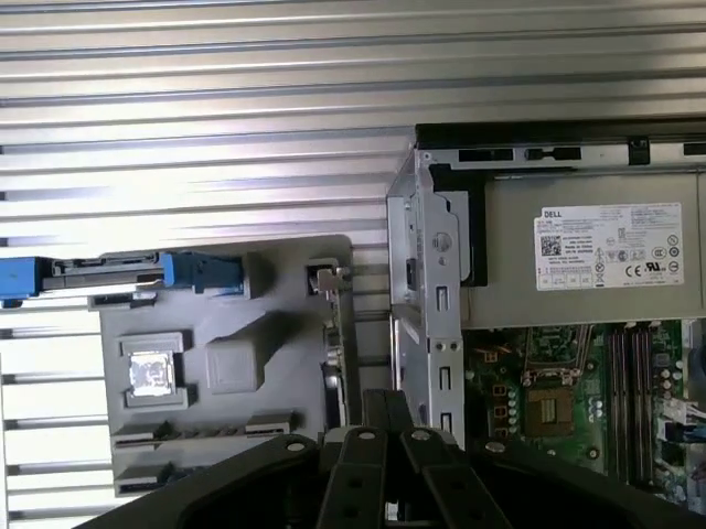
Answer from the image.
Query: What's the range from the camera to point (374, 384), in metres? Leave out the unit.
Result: 0.377
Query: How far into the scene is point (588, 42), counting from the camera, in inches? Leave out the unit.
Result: 14.6
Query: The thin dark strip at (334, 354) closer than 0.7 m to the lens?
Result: yes
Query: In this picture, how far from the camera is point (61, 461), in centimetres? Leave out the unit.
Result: 37.4
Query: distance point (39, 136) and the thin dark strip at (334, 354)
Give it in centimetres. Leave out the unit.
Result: 32.0
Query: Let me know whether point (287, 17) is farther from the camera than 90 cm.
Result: no
